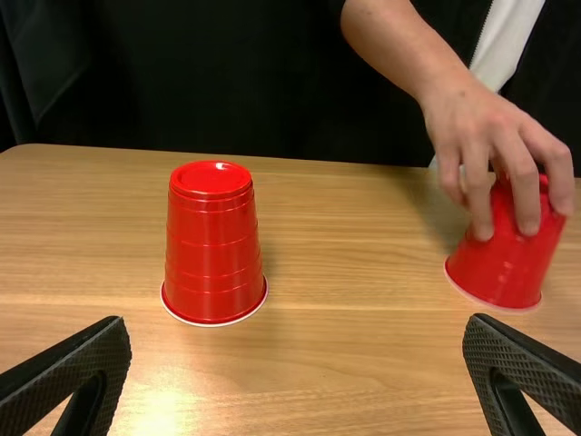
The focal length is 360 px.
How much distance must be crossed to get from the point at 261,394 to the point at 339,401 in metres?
0.05

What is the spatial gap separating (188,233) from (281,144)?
0.41m

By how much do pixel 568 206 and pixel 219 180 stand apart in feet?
0.93

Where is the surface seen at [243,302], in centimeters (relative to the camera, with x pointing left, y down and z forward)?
(4.2, 7.2, 29.9)

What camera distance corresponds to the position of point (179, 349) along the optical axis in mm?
269

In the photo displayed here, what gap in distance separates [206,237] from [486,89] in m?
0.29

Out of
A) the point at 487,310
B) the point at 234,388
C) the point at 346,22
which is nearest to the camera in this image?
the point at 234,388

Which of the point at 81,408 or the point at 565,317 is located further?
the point at 565,317

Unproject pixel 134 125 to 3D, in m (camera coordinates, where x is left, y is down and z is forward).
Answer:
(0.277, -0.158, 0.616)

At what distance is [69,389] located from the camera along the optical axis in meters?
0.06

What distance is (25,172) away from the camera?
493 mm

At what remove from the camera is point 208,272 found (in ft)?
0.91

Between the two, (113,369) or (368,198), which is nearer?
(113,369)

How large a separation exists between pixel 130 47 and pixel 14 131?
9.88 inches

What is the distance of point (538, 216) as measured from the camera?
0.949 feet

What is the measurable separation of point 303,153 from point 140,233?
0.35 meters

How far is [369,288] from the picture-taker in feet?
1.14

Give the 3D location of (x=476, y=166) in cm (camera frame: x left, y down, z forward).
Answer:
(-15.7, -4.3, 30.4)

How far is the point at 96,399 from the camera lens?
68mm

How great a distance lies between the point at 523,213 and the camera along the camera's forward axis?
290 mm

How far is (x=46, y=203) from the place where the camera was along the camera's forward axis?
42.9 centimetres

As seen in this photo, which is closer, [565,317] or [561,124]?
[565,317]

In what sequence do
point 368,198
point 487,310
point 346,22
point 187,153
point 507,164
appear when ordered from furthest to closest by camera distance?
point 187,153 → point 368,198 → point 346,22 → point 487,310 → point 507,164
